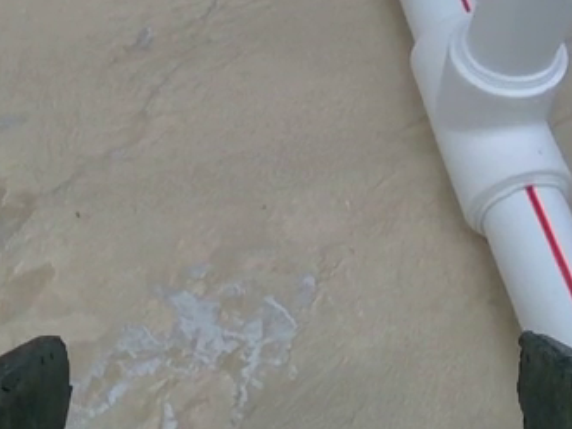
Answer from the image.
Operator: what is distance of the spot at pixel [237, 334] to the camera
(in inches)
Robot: 8.6 in
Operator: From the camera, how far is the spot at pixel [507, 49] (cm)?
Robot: 20.0 cm
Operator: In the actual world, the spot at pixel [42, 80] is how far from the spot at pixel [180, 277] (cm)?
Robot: 9.5 cm
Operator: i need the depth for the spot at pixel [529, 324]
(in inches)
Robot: 8.0 in
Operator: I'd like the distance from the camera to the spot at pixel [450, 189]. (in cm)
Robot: 24.5 cm
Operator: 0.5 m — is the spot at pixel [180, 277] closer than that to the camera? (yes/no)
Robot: Yes
